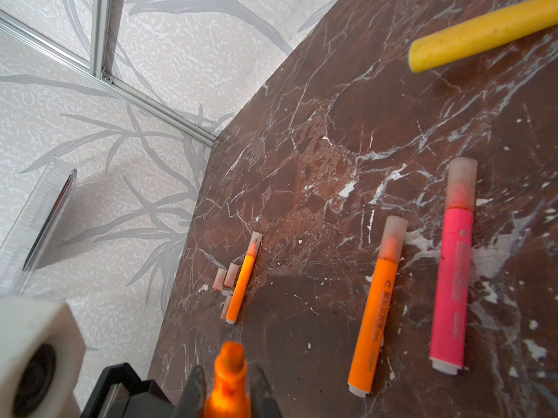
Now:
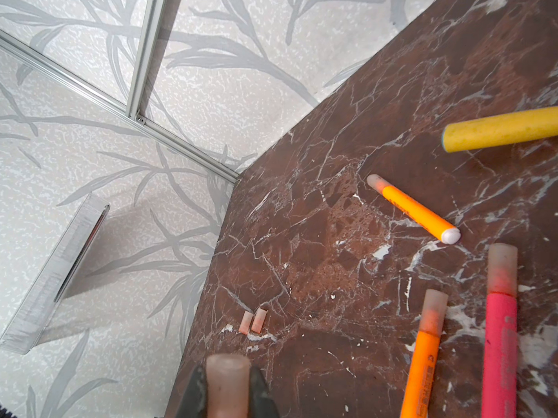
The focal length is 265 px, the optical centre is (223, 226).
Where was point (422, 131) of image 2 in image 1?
[392, 59]
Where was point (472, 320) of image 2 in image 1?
[430, 242]
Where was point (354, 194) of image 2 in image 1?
[324, 137]
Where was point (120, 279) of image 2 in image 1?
[95, 248]
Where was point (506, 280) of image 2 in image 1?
[464, 194]
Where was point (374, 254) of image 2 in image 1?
[340, 193]
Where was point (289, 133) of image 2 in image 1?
[264, 86]
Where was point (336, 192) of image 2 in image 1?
[306, 138]
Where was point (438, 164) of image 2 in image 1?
[405, 91]
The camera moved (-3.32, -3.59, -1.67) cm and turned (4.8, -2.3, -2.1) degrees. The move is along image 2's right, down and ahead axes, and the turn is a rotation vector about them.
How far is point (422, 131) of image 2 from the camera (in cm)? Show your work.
In image 1: (392, 59)
Lens distortion: small, but non-square pixels can throw off triangulation
Depth ≈ 31.8 cm
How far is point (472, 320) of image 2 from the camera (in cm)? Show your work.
In image 1: (430, 242)
Lens distortion: small, but non-square pixels can throw off triangulation
Depth ≈ 20.7 cm
